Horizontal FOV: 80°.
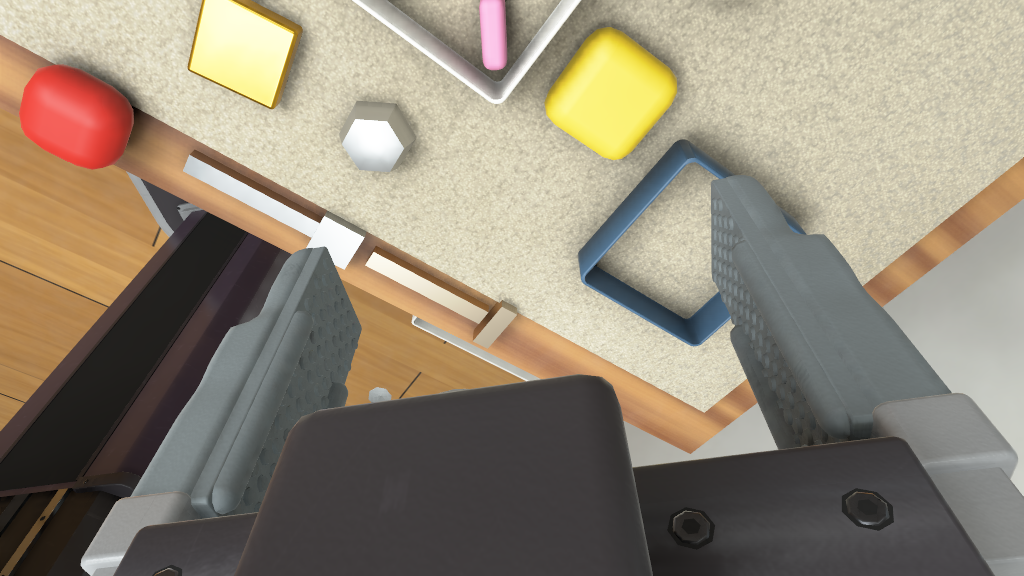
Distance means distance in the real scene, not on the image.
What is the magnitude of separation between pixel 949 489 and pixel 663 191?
42.5 cm

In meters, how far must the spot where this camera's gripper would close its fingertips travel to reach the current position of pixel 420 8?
0.309

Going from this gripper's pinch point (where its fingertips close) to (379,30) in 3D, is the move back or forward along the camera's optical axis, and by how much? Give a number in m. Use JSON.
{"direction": "forward", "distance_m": 0.254}

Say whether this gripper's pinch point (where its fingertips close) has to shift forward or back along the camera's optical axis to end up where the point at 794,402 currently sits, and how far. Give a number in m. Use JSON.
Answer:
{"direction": "back", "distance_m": 0.050}

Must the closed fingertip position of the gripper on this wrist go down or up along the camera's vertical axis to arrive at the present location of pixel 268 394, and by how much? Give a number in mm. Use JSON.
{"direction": "down", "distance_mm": 27}

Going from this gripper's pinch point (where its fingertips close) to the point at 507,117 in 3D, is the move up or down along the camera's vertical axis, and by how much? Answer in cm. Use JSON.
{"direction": "up", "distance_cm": 11.6}

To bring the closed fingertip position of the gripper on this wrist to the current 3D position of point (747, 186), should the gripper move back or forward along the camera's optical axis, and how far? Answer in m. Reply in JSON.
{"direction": "back", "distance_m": 0.021}

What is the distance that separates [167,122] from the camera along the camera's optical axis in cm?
45.0

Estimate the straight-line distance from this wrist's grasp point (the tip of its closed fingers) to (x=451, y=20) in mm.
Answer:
305

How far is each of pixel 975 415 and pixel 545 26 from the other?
0.378 m

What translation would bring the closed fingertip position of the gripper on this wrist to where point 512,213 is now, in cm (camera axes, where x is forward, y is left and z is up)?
(33.5, 0.2, 5.2)

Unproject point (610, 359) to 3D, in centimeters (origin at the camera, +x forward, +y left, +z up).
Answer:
(58.5, -9.4, -6.8)

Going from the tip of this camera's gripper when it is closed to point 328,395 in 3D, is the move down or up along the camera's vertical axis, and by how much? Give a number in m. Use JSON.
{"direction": "down", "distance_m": 0.032}

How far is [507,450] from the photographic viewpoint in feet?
0.165

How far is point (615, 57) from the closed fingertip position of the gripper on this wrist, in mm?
283

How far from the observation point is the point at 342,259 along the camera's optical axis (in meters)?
0.510

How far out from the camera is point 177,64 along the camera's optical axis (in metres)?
0.425

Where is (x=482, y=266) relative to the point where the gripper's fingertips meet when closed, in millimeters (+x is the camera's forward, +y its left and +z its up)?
(365, 28, 11)

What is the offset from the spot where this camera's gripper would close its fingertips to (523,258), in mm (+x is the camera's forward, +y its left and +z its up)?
(360, -7, 18)

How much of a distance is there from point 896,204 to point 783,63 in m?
0.160
